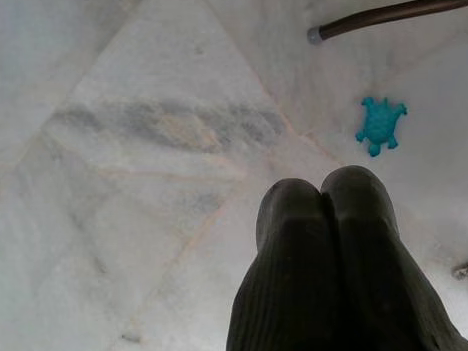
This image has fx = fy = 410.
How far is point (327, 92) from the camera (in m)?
0.652
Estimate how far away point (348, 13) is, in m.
0.656
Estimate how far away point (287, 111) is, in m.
0.655
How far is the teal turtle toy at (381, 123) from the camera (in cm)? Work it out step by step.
Physical size ≈ 9.2 cm
Edges: (375, 156), (386, 98)
Apparent size = √((386 − 375)² + (156 − 98)²) = 59 px
Depth = focal length × physical size / apparent size = 410 × 9.2 / 59 = 63.9 cm
